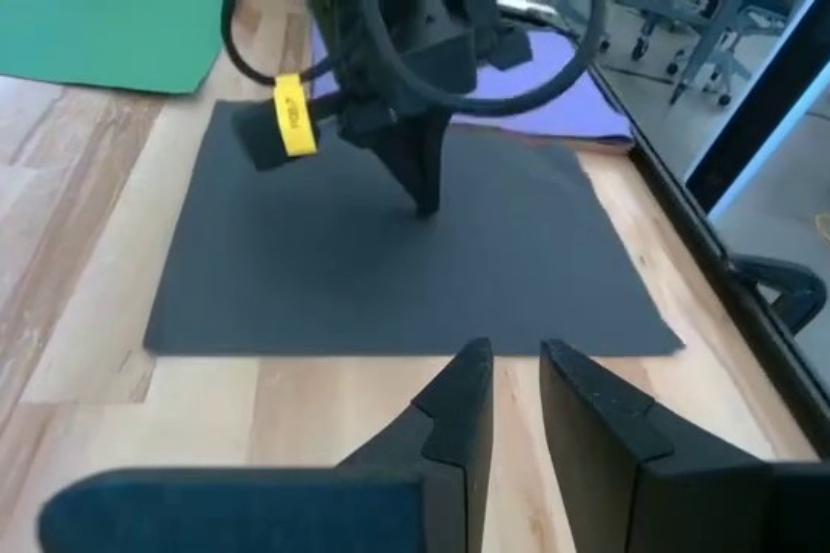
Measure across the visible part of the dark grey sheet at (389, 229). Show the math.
Actual span ≈ 30.0 cm
Endpoints: (176, 228), (613, 231)
Span in pixels = sqrt((613 - 176)^2 + (231 - 228)^2) = 437 px
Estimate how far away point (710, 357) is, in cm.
32.9
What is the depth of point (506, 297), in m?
0.316
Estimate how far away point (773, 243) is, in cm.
206.8
